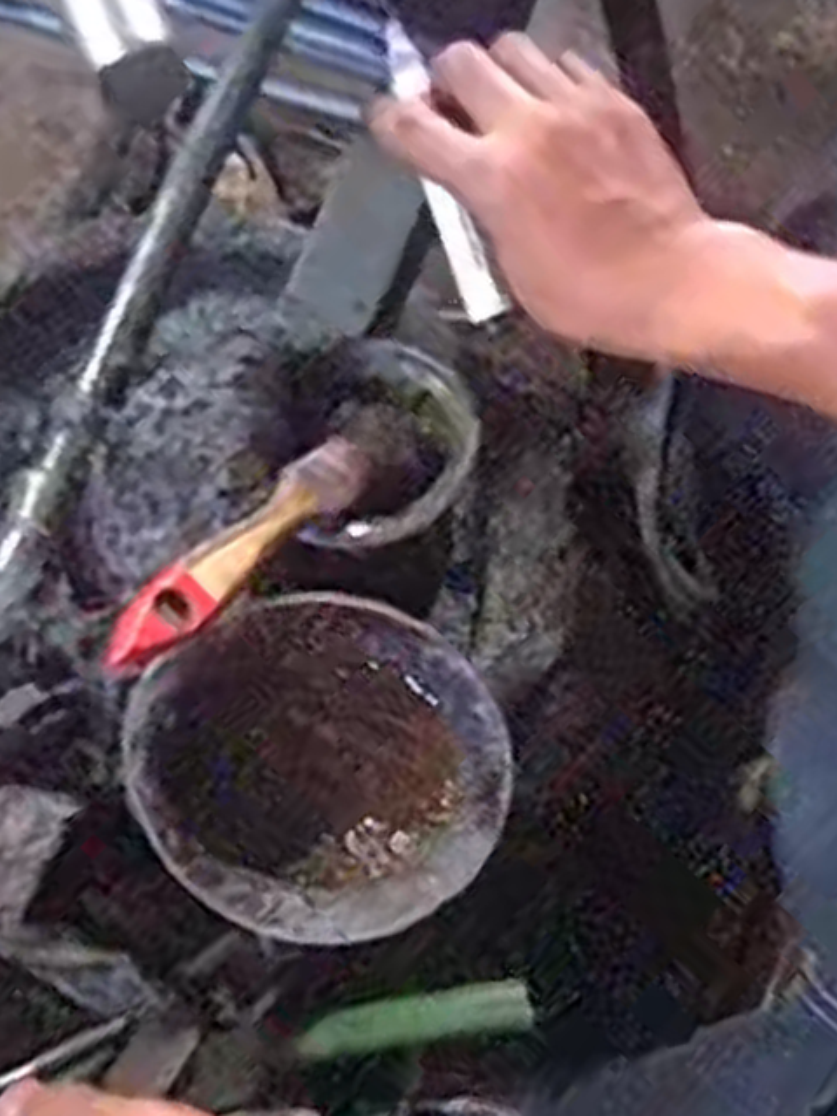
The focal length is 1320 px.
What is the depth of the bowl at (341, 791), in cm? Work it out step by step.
Edge pixels: (120, 768), (516, 768)
Real size ≈ 13.9 cm
Apparent size = 516 - 120 = 396 px
Depth = focal length × real size / apparent size = 1320 × 13.9 / 396 = 46.3 cm
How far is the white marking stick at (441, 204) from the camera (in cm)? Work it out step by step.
Edge pixels: (385, 22), (491, 319)
Real size ≈ 11.8 cm
Apparent size = √((491 - 385)² + (319 - 22)²) = 315 px
Depth = focal length × real size / apparent size = 1320 × 11.8 / 315 = 49.4 cm
